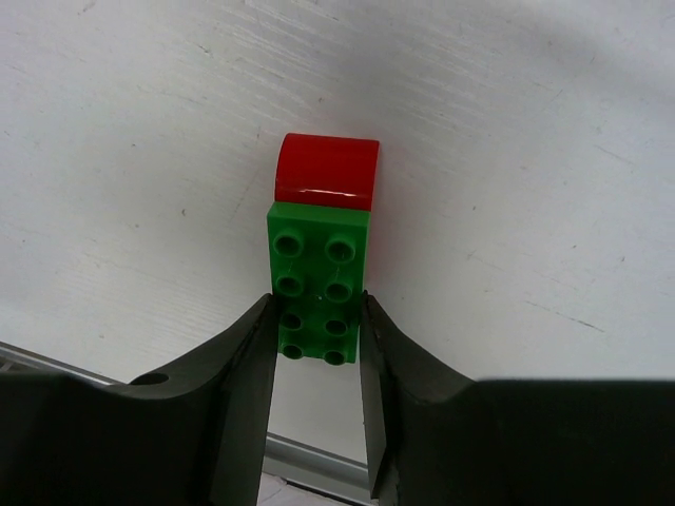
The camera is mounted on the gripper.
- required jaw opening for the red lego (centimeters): 2.9
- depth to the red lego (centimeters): 12.4
